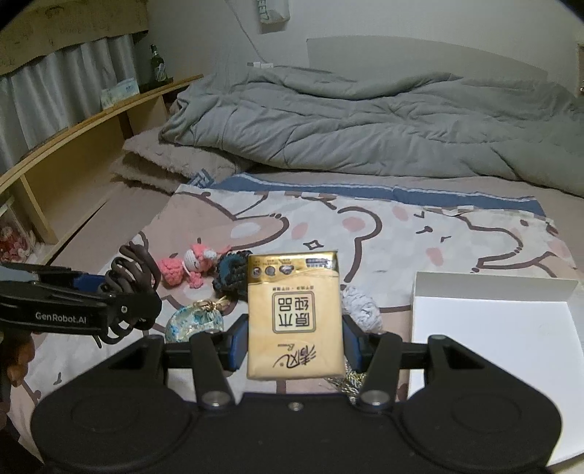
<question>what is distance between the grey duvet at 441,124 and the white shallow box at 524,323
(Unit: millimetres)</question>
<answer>615</answer>
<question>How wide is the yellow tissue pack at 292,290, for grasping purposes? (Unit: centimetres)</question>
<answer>4</answer>
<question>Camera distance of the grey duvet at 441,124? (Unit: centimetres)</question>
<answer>66</answer>
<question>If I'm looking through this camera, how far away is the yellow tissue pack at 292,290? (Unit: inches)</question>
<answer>5</answer>
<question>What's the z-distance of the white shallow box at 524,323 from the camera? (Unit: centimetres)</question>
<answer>29</answer>
